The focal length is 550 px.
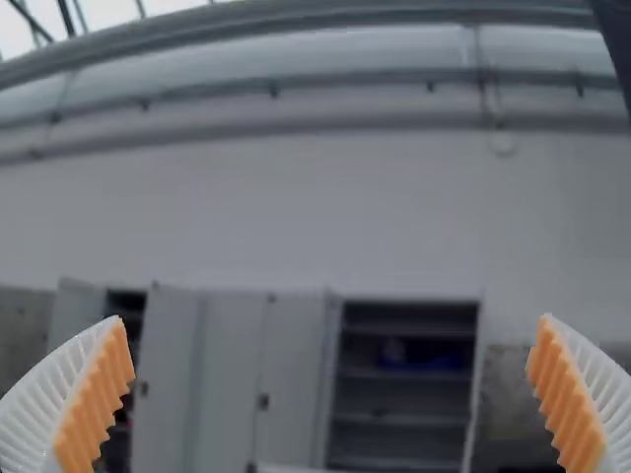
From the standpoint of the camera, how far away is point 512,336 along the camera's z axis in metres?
3.474

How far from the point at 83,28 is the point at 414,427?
4.301m

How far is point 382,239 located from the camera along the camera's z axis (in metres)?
3.819

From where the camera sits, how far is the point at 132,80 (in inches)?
174.38

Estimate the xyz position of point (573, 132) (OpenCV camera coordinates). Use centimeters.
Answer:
(193.1, -88.0, 370.9)

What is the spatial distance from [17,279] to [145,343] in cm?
183.8

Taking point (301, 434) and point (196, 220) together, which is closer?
point (301, 434)

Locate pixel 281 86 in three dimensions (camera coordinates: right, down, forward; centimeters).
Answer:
(-33.0, -128.3, 420.3)

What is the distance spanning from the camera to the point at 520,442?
3.482 m

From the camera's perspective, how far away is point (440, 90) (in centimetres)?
400.9

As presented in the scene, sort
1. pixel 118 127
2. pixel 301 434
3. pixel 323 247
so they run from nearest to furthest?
pixel 301 434, pixel 323 247, pixel 118 127

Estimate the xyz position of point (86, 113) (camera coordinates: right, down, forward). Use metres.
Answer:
(-2.239, -1.259, 4.577)

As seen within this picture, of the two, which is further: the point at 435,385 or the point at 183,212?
the point at 183,212

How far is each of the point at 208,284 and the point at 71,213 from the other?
1497 mm

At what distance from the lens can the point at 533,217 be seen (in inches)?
142.76

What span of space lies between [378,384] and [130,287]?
2005 millimetres

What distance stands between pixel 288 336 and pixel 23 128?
3.640 metres

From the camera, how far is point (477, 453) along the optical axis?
332.7 centimetres

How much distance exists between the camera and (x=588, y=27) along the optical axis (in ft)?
8.476

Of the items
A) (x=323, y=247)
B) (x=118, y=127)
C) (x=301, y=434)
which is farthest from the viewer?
(x=118, y=127)

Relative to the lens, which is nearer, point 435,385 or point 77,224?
point 435,385

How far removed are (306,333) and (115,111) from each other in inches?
106.81

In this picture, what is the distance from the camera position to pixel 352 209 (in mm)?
3931
